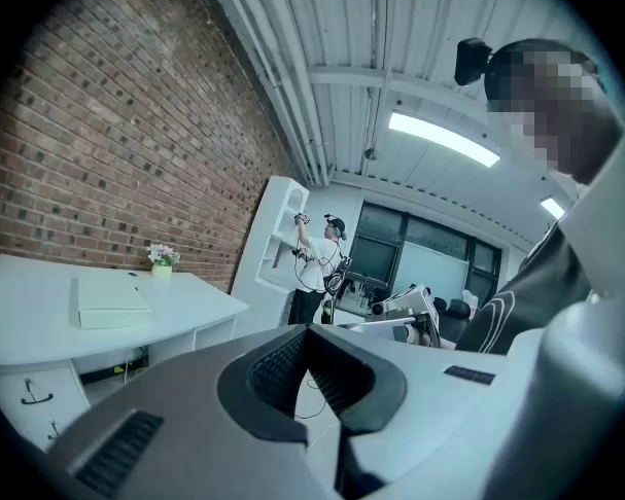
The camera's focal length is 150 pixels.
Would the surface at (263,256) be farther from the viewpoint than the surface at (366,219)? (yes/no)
No
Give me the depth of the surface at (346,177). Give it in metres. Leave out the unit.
2.73
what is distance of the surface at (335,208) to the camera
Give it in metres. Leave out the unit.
2.78
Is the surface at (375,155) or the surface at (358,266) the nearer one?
surface at (375,155)
